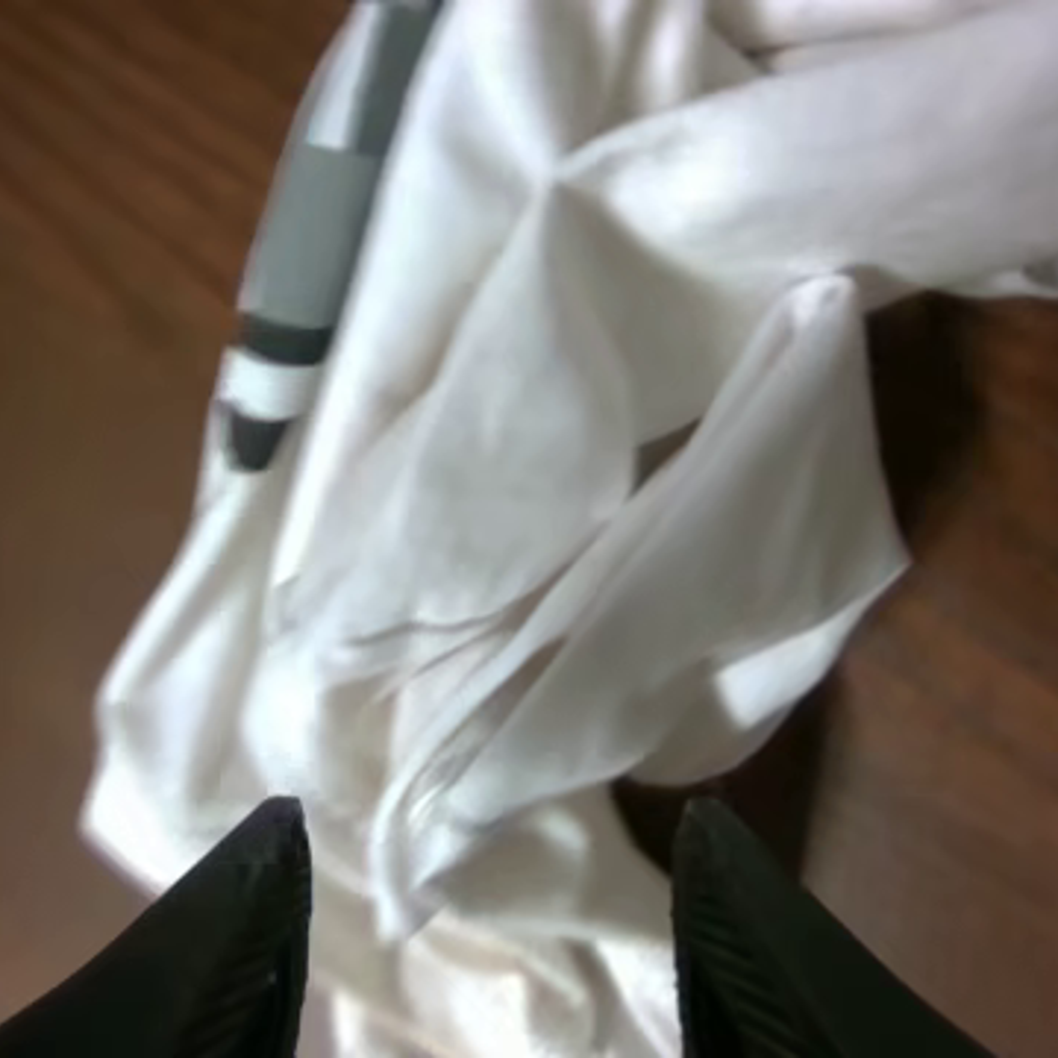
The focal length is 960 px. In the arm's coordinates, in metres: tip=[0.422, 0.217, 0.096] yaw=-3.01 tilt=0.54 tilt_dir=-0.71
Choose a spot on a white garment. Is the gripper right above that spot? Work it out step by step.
White garment: pixel (465, 627)
Spot straight below the gripper: (588, 781)
Offset right in the picture: about -0.017 m
Offset up in the picture: about 0.020 m
Picture right, in the arm's axes = (cos(yaw), sin(yaw)) = (cos(-3.01), sin(-3.01)) = (-0.991, -0.131)
Picture up, in the arm's axes = (-sin(yaw), cos(yaw)) = (0.131, -0.991)
Move = offset right * picture right + offset up * picture up = -0.017 * (-0.991, -0.131) + 0.020 * (0.131, -0.991) = (0.019, -0.018) m
Goal = tip + move = (0.422, 0.217) + (0.019, -0.018) = (0.441, 0.199) m
Distance to move = sqrt(0.019^2 + (-0.018)^2) = 0.026 m
Lined up (within 0.02 m)? 0.026 >= 0.02, so no
